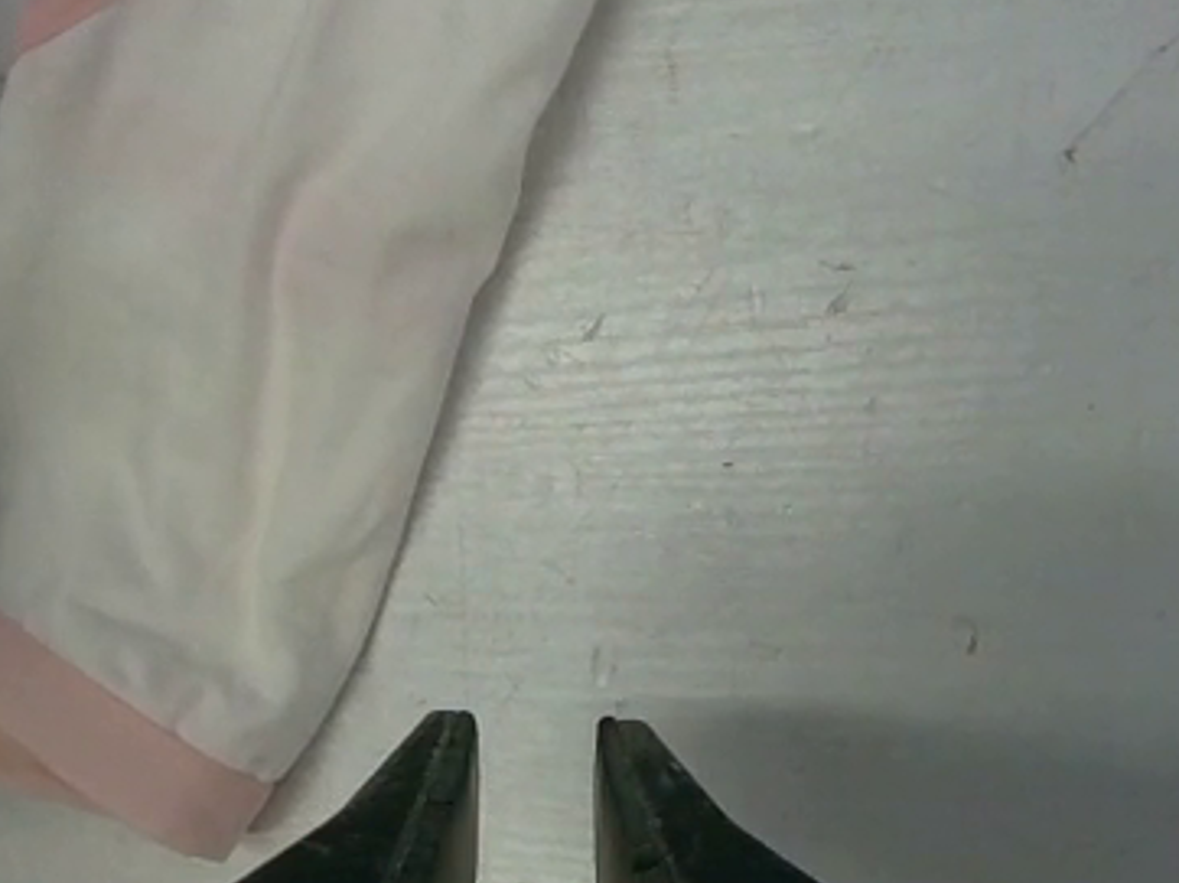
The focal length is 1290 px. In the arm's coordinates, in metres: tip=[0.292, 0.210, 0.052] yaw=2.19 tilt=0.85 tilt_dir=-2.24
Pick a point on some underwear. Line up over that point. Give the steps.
Underwear: at (268, 340)
Where the gripper would land: (616, 665)
Error right in the picture ≈ -0.058 m
Error up in the picture ≈ 0.051 m
Picture right, in the arm's axes = (cos(yaw), sin(yaw)) = (cos(2.19), sin(2.19)) = (-0.580, 0.814)
Picture up, in the arm's axes = (-sin(yaw), cos(yaw)) = (-0.814, -0.580)
Move = error right · picture right + error up · picture up = -0.058 · (-0.580, 0.814) + 0.051 · (-0.814, -0.580) = (-0.008, -0.077) m
Goal = tip + move = (0.292, 0.210) + (-0.008, -0.077) = (0.284, 0.133) m
Distance to move = √((-0.008)² + (-0.077)²) = 0.077 m
Already lined up (within 0.02 m)? 0.077 ≥ 0.02, so no
